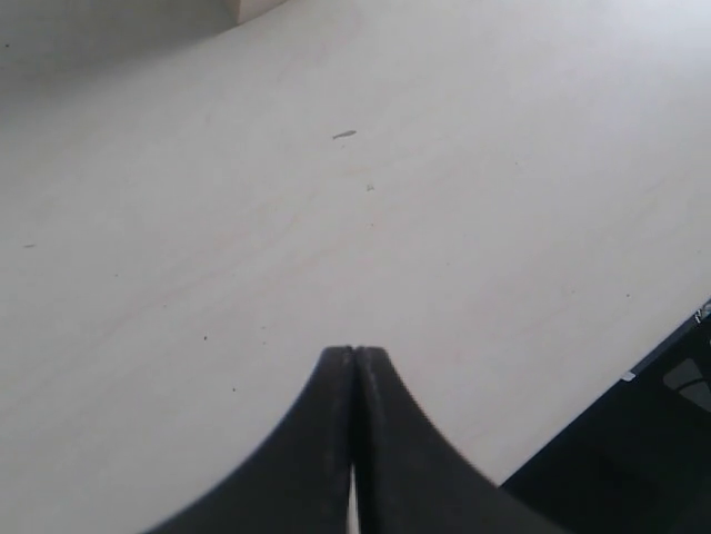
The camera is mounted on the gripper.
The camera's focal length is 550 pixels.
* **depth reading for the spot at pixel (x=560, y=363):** 32 cm
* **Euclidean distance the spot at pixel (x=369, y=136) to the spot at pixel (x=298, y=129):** 4 cm
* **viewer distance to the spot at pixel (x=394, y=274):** 30 cm
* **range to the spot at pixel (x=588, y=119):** 34 cm
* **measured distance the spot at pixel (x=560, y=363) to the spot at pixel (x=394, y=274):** 11 cm
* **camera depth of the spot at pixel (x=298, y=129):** 29 cm
